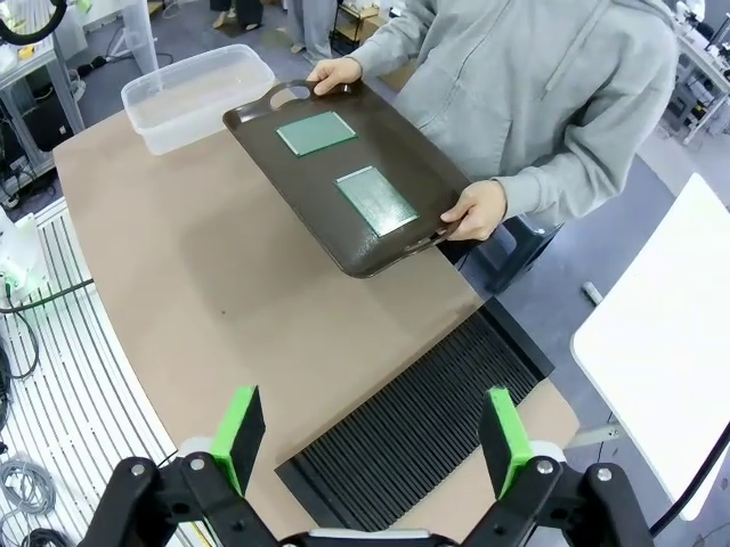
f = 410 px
Compared to the surface at <342, 456>, how much farther from the lens is the surface at <673, 331> in centimetres? Roughly is fine. Format: JSON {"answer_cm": 24}
What's the camera depth reading for the surface at <548, 327> in centimetres? Roughly is fine. Format: JSON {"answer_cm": 179}
What depth would a depth sensor at the camera report for the surface at <355, 409> in centimetres? Roughly is fine. Format: JSON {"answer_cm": 62}
What's the distance to the surface at <178, 223> from the camera position in centimetres? Roughly is fine. Format: JSON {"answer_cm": 73}
What is the Euclidean distance between the surface at <548, 327> and the surface at <355, 409> in centimetres? Roughly is fine. Format: JSON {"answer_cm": 146}
